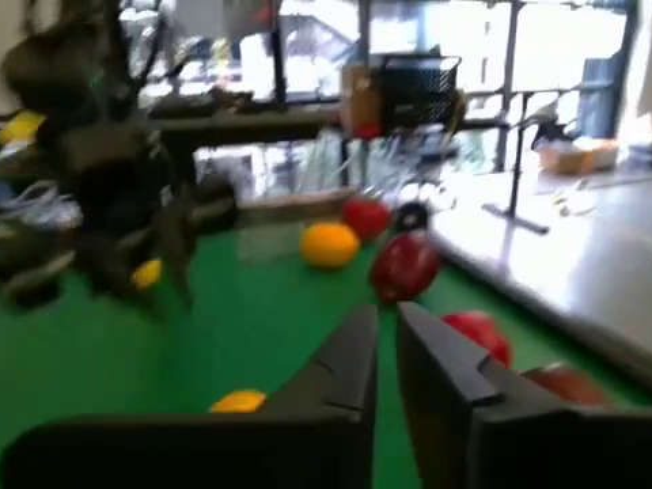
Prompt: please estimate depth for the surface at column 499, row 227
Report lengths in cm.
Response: The depth is 321.8 cm.

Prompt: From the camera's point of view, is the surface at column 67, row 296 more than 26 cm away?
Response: yes

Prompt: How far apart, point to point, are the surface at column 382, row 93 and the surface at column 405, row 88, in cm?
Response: The distance is about 13.9 cm.

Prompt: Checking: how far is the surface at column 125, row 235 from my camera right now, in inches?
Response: The camera is 13.8 in from the surface at column 125, row 235.

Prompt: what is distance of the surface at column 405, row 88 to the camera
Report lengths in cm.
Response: Approximately 237.6 cm.

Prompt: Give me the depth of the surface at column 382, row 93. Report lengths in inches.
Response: That's 92.4 in.

